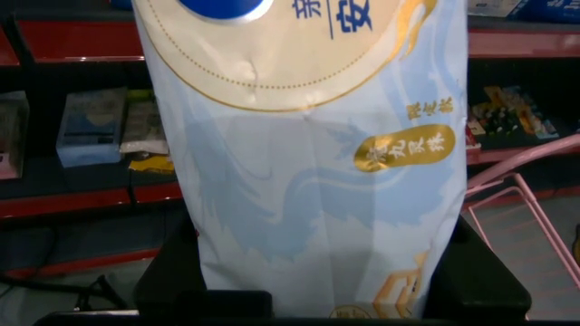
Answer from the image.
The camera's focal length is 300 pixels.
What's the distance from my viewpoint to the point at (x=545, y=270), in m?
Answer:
Approximately 1.310 meters.
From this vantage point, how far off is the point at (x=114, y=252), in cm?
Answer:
It's 98.3 centimeters away.
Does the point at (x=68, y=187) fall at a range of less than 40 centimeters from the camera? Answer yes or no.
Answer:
no
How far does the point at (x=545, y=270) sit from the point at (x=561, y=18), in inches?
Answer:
Approximately 51.6 inches.
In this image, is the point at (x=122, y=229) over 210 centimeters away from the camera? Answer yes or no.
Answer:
no
